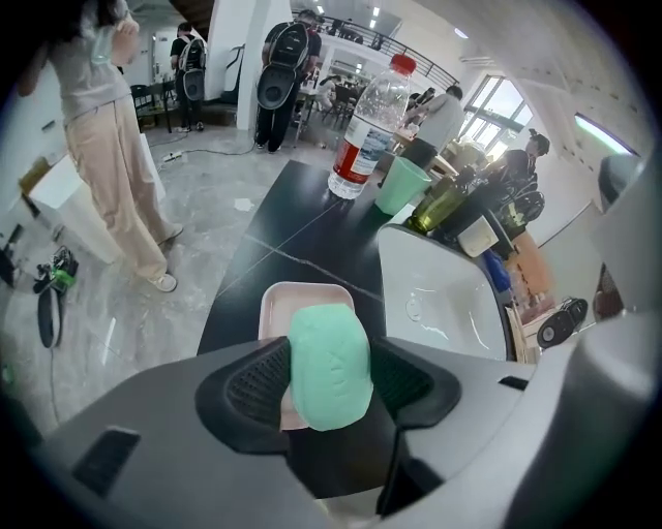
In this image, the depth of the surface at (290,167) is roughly 277 mm.
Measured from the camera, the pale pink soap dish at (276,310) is 144 mm away.
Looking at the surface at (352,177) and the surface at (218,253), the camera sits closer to the surface at (352,177).
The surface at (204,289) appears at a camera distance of 818 mm.
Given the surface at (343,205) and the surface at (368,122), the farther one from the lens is the surface at (343,205).
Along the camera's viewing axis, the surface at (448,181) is 237 mm out.
